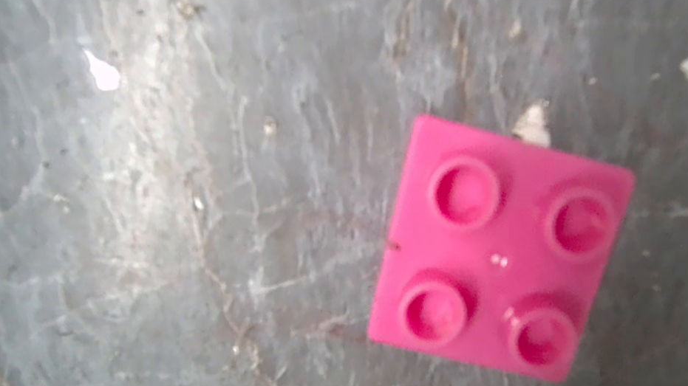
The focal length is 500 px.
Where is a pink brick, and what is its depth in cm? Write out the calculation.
Position in the image: (508, 215)
Edges: (392, 225), (599, 282)
Size in pixels = sqrt((599 - 392)**2 + (282 - 225)**2) = 215 px
True size ~ 3.1 cm
Distance from the camera = focal length * true size / size in pixels = 500 * 3.1 / 215 = 7.2 cm
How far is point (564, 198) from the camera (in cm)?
6.5
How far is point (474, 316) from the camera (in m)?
0.074
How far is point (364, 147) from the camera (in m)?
0.086
